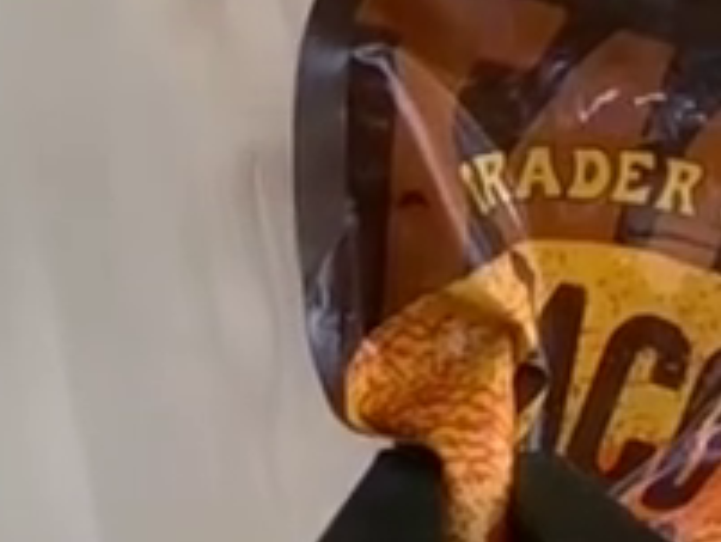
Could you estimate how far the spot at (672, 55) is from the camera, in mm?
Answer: 108
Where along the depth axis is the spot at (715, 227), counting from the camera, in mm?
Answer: 109
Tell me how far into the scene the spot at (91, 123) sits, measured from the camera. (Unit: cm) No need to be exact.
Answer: 33
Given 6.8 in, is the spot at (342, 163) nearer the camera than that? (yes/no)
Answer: yes
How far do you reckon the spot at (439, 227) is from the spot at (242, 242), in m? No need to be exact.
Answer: 0.25
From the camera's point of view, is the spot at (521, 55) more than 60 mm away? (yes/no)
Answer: yes
